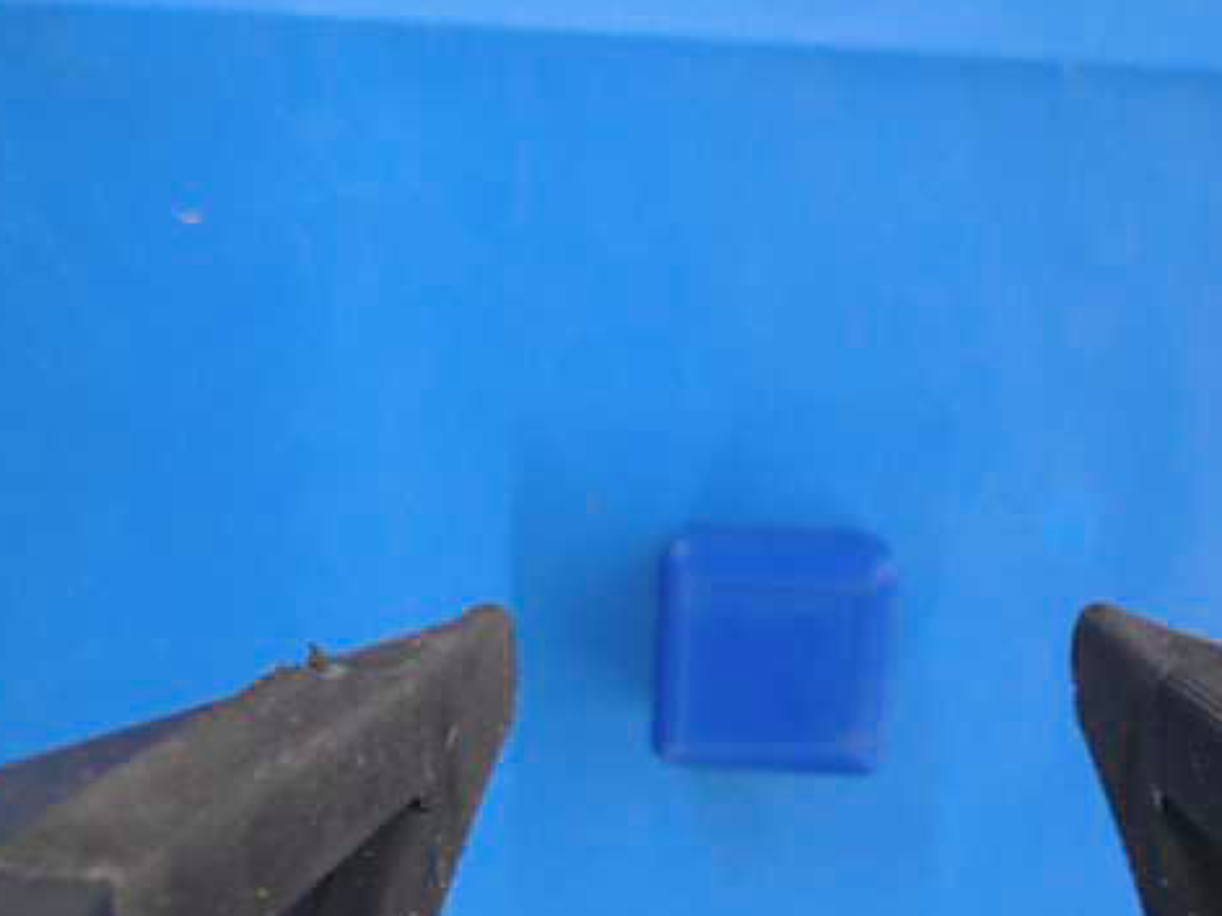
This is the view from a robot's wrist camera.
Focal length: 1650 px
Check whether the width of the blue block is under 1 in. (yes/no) no
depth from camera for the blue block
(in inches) 11 in
